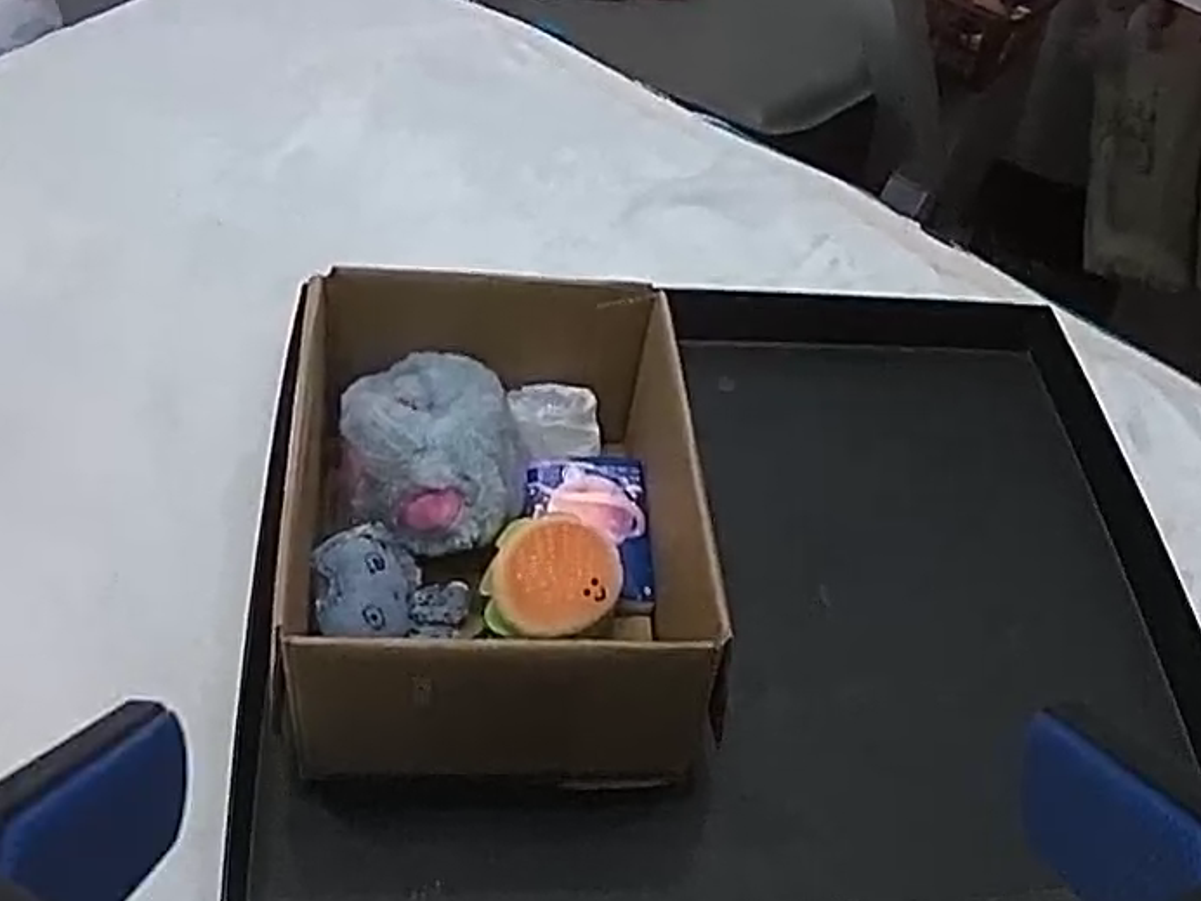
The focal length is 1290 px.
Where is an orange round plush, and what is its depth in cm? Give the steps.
Location: (552, 582)
Endpoints: (485, 576), (620, 576)
Span in pixels = 620 - 485 = 135 px
True span ≈ 5.3 cm
Depth = focal length * true span / span in pixels = 1290 * 5.3 / 135 = 50.6 cm
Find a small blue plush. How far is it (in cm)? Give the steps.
Location: (436, 464)
Endpoints: (345, 465), (519, 443)
Span in pixels = sqrt((519 - 345)^2 + (465 - 443)^2) = 175 px
True span ≈ 7.3 cm
Depth = focal length * true span / span in pixels = 1290 * 7.3 / 175 = 53.8 cm
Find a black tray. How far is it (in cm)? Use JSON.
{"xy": [929, 511], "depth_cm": 61.9}
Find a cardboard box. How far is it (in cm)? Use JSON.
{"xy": [629, 707], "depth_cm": 44.2}
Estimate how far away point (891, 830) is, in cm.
48.7
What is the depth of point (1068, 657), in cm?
55.8
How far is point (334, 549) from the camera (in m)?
0.501
